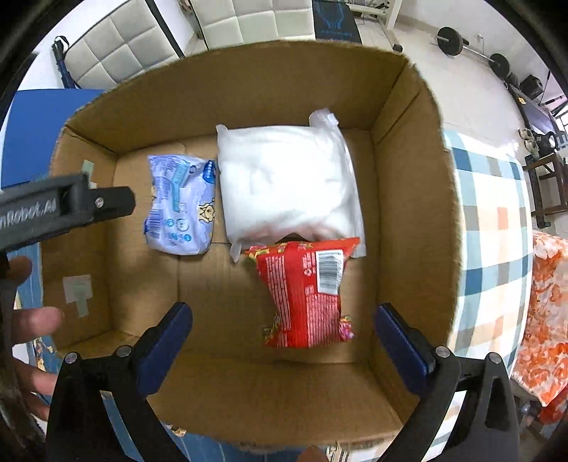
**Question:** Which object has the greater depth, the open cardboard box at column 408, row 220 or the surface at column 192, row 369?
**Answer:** surface at column 192, row 369

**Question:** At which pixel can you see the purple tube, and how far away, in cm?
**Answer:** Purple tube not found

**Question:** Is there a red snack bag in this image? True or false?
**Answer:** True

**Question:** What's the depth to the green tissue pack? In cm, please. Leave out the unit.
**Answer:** Not found

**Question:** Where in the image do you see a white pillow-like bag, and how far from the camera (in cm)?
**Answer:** column 284, row 185, 13.7 cm

